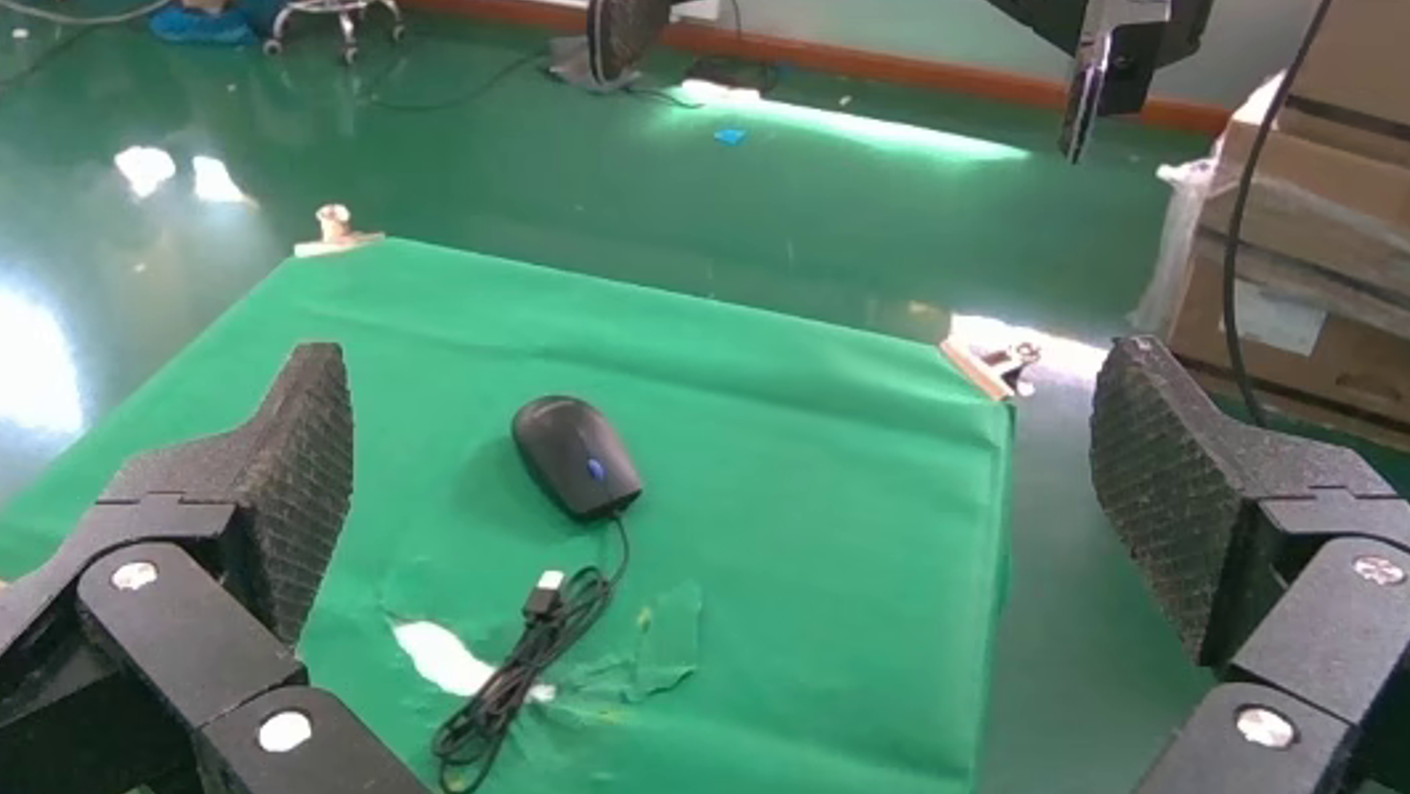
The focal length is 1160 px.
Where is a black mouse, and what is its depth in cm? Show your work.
Pixel: (577, 452)
Opposite edges: (536, 484), (616, 431)
Span in the image = sqrt((616 - 536)**2 + (484 - 431)**2) = 96 px
Actual span ~ 5.9 cm
Distance = focal length * actual span / span in the image = 1160 * 5.9 / 96 = 71.3 cm
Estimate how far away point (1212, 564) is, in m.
0.123
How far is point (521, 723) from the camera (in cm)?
56.8
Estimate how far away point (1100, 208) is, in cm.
244.2
